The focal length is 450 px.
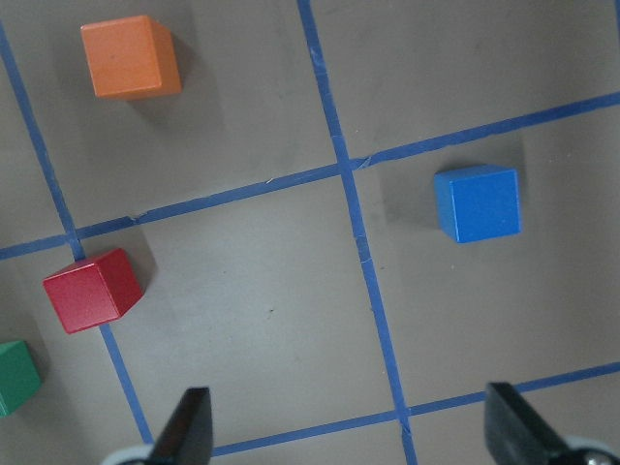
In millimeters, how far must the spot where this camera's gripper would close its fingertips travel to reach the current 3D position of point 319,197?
241

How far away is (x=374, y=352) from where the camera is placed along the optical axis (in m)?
0.414

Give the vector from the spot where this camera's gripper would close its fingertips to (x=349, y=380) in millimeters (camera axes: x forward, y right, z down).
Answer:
(262, 21, 82)

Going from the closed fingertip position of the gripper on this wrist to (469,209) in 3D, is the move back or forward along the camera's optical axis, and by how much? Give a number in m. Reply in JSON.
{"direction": "forward", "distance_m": 0.173}

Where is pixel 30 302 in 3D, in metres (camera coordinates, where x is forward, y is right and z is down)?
(0.411, -0.263, 0.068)

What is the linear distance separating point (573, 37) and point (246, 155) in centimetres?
27.7

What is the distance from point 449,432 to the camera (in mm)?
432

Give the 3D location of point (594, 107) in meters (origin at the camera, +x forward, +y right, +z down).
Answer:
(0.363, 0.227, -0.100)

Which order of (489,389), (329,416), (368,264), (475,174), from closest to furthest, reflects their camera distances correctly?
1. (489,389)
2. (475,174)
3. (368,264)
4. (329,416)

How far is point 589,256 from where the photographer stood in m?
0.390

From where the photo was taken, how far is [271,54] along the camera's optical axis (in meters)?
0.359

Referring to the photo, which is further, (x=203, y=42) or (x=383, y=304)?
(x=383, y=304)

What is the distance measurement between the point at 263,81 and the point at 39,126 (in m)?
0.193

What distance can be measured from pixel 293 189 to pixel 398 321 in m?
0.153

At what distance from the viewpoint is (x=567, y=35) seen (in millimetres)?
351

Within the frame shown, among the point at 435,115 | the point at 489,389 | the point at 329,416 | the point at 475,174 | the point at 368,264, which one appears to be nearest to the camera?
the point at 489,389

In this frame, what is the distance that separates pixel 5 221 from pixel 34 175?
52 millimetres

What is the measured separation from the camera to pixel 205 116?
1.215ft

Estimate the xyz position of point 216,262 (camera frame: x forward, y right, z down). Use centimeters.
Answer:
(39.8, -8.8, 2.9)

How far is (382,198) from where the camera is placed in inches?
15.07

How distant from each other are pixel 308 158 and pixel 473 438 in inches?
12.26

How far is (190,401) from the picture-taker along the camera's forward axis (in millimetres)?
133

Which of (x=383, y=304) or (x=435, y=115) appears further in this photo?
(x=383, y=304)

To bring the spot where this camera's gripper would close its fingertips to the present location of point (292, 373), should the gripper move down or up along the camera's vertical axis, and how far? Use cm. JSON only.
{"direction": "down", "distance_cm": 7.5}

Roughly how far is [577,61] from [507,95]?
0.197ft

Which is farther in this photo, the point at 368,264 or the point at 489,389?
the point at 368,264

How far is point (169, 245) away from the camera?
0.396m
